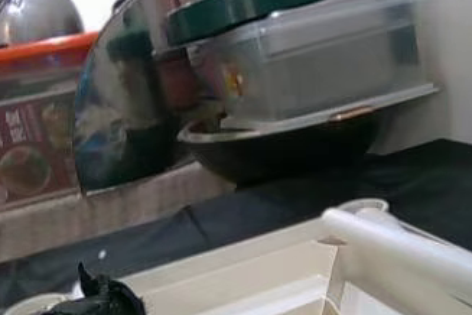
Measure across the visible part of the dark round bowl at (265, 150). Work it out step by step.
Physical size ≈ 27.7 cm
Edges: (193, 154), (370, 145)
Size in pixels = √((370 - 193)² + (154 - 145)²) = 177 px
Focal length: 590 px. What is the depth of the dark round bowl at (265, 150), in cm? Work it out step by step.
Distance = focal length · physical size / size in pixels = 590 · 27.7 / 177 = 92.3 cm
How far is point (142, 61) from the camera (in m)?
1.150
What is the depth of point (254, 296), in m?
0.540
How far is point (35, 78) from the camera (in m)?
1.055
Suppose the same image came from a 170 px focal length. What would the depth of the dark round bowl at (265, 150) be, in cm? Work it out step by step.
Distance = focal length · physical size / size in pixels = 170 · 27.7 / 177 = 26.6 cm
